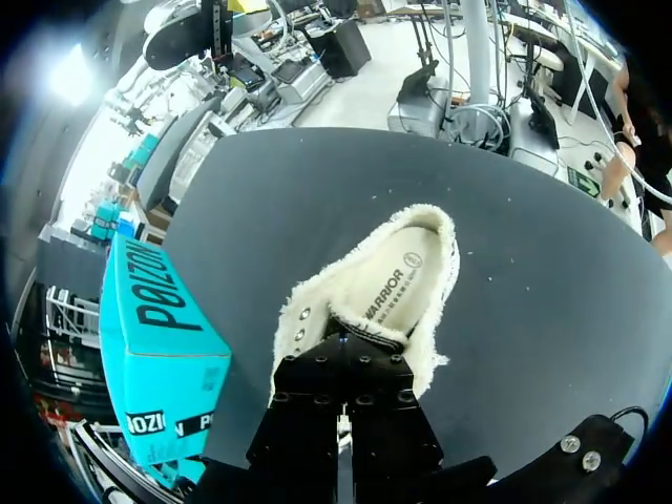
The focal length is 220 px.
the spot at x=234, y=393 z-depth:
24.4cm.
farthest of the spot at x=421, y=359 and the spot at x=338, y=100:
The spot at x=338, y=100.
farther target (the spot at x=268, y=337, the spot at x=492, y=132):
The spot at x=492, y=132.
